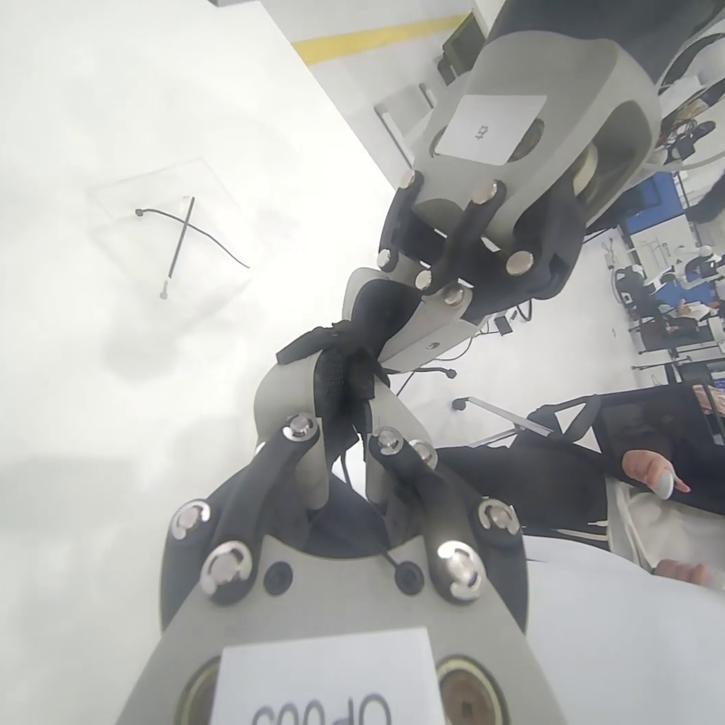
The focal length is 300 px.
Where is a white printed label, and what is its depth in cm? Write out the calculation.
Location: (375, 678)
Opposite edges: (218, 676), (435, 676)
Span in pixels = 435 - 218 = 217 px
True span ≈ 3.4 cm
Distance from the camera = focal length · true span / span in pixels = 300 · 3.4 / 217 = 4.7 cm
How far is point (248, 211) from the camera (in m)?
0.31
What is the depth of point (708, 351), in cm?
382.9
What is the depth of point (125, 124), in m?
0.26
